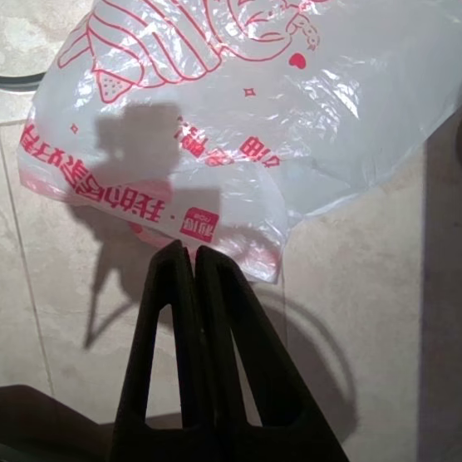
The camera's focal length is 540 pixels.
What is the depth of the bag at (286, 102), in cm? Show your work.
Actual size ≈ 33.4 cm
Opposite edges: (82, 20), (410, 152)
Size in the image = √((410 − 82)² + (152 − 20)²) = 354 px
Distance = focal length × actual size ÷ size in the image = 540 × 33.4 ÷ 354 = 50.9 cm
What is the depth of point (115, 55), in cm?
48.2
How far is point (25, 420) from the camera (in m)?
0.70
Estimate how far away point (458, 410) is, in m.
0.73
